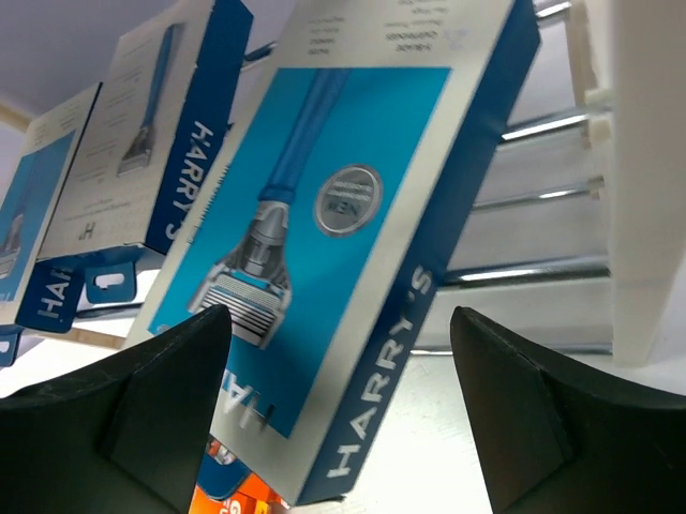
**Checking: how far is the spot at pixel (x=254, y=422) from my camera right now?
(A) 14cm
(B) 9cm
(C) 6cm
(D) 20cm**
(A) 14cm

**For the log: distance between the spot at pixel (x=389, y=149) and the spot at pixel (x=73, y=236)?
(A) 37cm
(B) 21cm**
(B) 21cm

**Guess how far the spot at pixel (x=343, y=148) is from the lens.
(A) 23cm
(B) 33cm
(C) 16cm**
(C) 16cm

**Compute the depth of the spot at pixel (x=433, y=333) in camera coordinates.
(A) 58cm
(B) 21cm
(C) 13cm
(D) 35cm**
(D) 35cm

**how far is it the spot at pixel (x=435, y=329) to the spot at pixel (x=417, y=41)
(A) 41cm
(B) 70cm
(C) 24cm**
(C) 24cm

